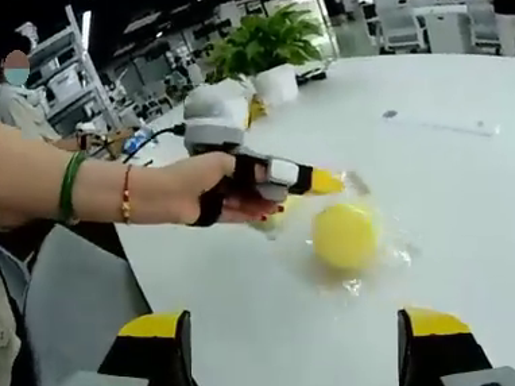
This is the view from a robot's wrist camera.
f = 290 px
In reality, the rounded yellow silicone block at (347,232) is 69 millimeters wide.
Taking depth into account, the plant at (266,43) and the rounded yellow silicone block at (347,232) are 722 millimeters apart.
The estimated depth of the rounded yellow silicone block at (347,232) from the camera is 290 millimeters.
